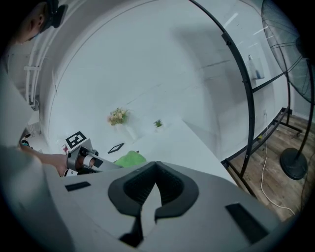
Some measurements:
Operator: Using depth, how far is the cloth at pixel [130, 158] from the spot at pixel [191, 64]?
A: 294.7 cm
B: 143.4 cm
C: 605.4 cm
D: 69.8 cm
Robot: D: 69.8 cm
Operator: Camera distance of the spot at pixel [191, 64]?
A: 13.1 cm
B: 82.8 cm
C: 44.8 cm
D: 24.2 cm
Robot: C: 44.8 cm
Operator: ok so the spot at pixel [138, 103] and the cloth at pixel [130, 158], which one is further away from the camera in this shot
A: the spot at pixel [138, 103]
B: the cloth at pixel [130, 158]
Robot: A: the spot at pixel [138, 103]
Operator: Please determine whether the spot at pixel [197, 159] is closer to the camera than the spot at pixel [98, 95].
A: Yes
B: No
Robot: A: Yes
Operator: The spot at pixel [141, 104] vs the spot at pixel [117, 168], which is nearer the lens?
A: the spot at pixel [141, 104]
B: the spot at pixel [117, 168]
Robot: B: the spot at pixel [117, 168]
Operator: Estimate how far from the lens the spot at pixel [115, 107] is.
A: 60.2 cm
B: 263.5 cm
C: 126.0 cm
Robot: A: 60.2 cm
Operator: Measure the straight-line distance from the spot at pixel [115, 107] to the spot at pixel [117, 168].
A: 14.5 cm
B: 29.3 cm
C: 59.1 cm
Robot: C: 59.1 cm
